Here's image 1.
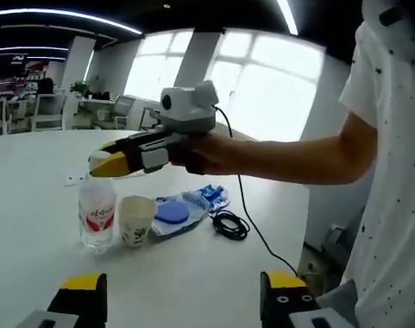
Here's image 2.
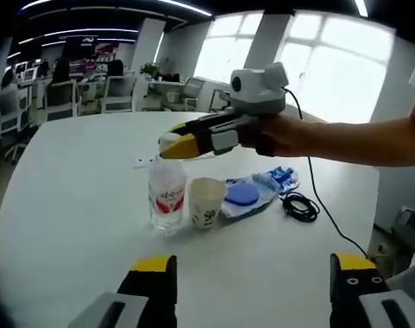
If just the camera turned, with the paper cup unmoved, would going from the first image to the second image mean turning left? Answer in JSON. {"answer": "yes"}
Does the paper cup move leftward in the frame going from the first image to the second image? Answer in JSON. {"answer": "no"}
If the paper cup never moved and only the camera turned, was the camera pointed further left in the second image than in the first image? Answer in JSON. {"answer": "yes"}
